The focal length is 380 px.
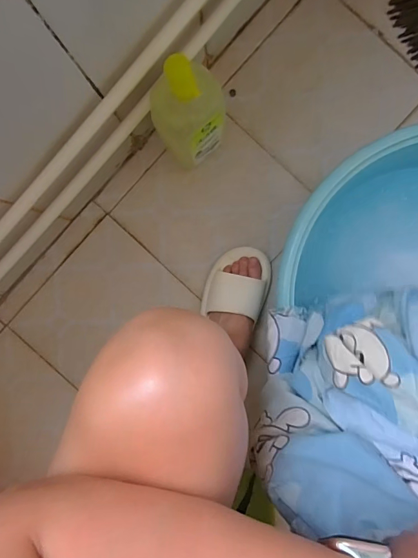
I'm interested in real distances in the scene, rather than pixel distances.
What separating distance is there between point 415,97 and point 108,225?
0.635 meters

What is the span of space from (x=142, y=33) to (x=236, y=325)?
449 mm

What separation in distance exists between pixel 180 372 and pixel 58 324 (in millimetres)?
588

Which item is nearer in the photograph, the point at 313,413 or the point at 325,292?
the point at 313,413

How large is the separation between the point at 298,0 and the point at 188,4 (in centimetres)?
32.6

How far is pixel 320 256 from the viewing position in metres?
0.684

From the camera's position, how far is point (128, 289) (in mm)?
748

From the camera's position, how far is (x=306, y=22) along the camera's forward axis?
2.355ft

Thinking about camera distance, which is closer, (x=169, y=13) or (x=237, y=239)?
(x=169, y=13)

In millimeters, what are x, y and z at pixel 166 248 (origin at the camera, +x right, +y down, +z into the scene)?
(-84, -59, 744)

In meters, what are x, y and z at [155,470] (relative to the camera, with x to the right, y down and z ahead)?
(-0.033, 0.119, 0.233)

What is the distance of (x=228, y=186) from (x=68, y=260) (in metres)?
0.347

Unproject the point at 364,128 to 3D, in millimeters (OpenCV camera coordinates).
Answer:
(293, -283, 708)

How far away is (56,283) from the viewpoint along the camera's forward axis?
748 millimetres

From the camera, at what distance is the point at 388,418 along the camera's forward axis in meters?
0.402

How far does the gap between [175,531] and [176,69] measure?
18.47 inches

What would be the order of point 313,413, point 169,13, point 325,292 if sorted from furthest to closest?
point 325,292, point 169,13, point 313,413

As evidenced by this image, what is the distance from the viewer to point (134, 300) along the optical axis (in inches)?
29.44

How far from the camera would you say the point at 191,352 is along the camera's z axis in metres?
0.247

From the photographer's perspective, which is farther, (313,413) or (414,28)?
(414,28)

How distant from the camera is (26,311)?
0.748 metres

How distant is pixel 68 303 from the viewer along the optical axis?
75.2 centimetres

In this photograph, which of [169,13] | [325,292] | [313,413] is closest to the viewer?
[313,413]
